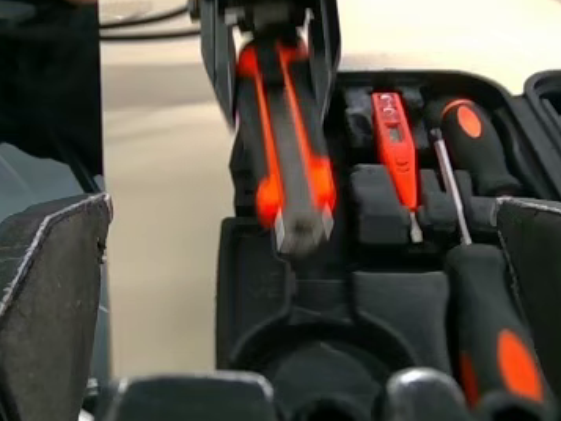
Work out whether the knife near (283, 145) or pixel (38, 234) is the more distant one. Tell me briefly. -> It's the knife near (283, 145).
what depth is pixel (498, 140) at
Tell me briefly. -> 12.1 inches or so.
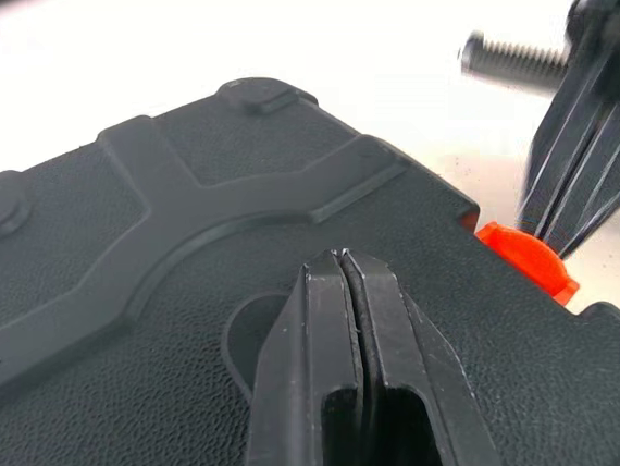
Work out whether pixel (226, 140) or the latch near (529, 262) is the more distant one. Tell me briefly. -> It's pixel (226, 140).
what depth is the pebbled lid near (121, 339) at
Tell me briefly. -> 3.9 inches or so.
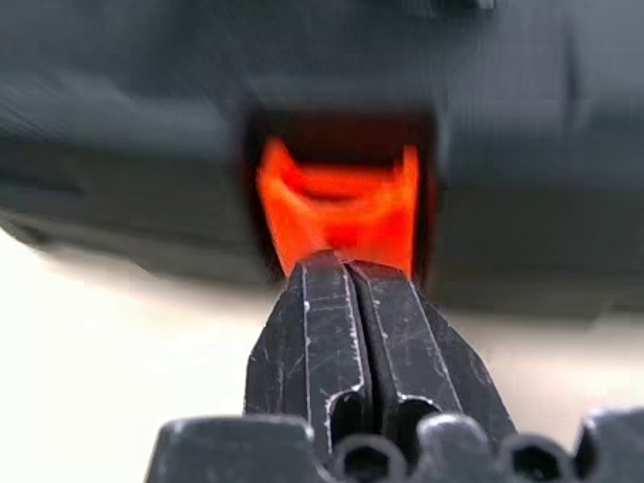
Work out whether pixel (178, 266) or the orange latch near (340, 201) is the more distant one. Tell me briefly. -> It's pixel (178, 266).
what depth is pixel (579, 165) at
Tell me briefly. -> 3.5 inches or so.
